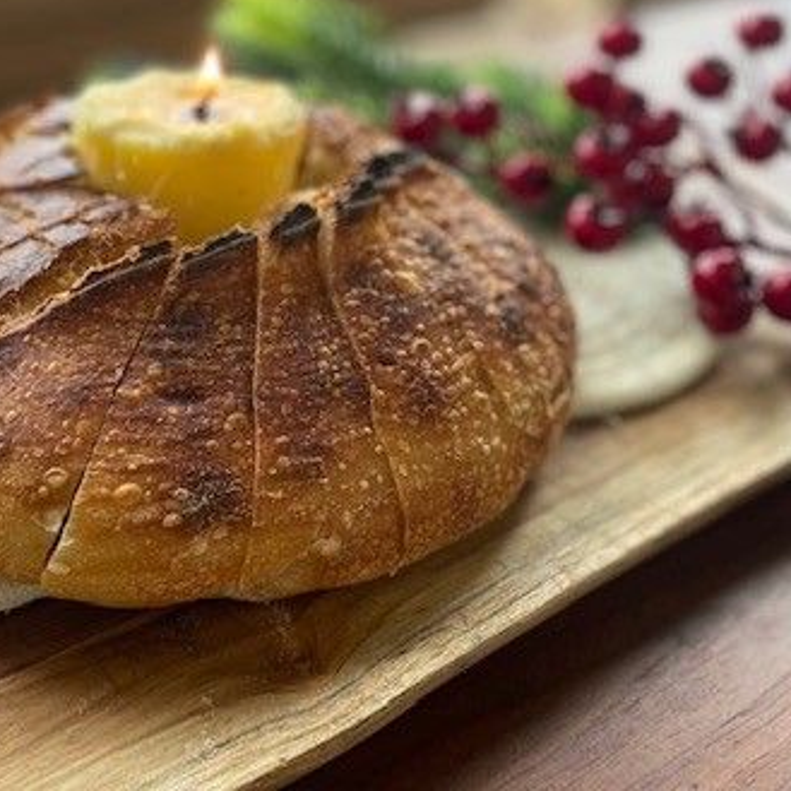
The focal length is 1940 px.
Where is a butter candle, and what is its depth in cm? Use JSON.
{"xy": [193, 145], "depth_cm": 52.0}
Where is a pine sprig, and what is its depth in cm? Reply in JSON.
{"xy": [381, 68], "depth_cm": 72.4}
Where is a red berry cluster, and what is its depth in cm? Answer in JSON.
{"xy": [659, 176], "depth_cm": 63.2}
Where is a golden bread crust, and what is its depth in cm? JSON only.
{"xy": [188, 376], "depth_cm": 49.1}
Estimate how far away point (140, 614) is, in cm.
49.7
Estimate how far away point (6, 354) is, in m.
0.491
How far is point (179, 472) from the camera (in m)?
0.479
